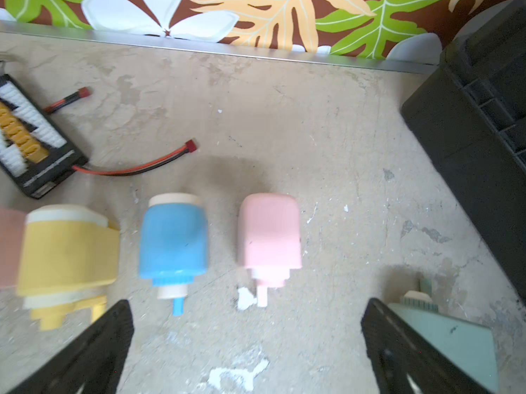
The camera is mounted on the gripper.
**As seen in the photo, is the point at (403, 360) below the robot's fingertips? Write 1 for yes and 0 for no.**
1.

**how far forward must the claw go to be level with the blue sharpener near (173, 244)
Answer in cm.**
8.4 cm.

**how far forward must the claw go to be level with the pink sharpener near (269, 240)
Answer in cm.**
9.9 cm.

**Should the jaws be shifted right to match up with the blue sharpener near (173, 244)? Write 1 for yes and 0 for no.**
0

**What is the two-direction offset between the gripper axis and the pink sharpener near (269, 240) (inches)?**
0.7 in right, then 1.9 in down.

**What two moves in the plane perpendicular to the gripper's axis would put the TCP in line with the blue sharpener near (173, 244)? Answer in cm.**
6.2 cm left, then 4.0 cm down.

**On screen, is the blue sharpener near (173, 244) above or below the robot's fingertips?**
Above.

